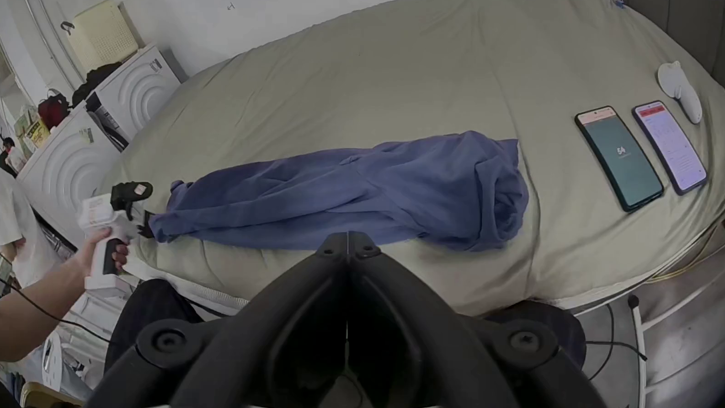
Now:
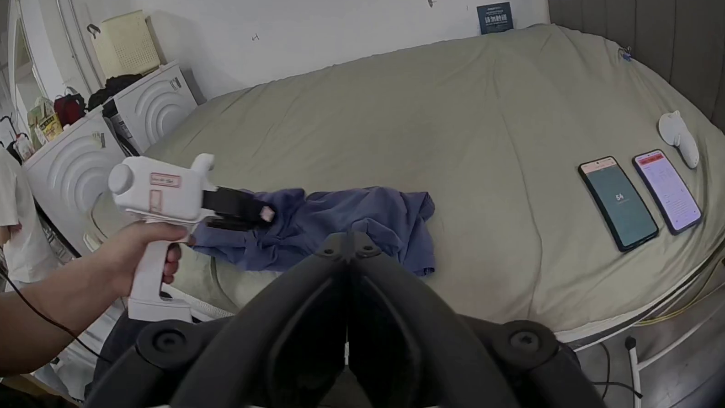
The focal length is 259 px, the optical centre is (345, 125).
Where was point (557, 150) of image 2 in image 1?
[550, 100]
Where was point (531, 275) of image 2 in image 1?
[529, 238]
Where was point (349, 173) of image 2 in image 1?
[330, 136]
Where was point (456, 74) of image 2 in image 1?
[439, 24]
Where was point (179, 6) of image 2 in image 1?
out of view
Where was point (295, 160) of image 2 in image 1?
[276, 127]
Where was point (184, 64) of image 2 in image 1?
[163, 44]
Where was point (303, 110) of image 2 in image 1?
[283, 75]
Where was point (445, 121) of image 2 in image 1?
[428, 73]
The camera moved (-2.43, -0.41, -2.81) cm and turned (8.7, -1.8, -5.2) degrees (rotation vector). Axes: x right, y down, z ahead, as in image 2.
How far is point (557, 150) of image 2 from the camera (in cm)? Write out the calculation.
Same point in image 1: (550, 100)
Lens distortion: too large to triangulate
Depth ≈ 34.1 cm
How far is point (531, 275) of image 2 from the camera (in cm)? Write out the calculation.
Same point in image 1: (529, 238)
Lens distortion: too large to triangulate
Depth ≈ 21.1 cm
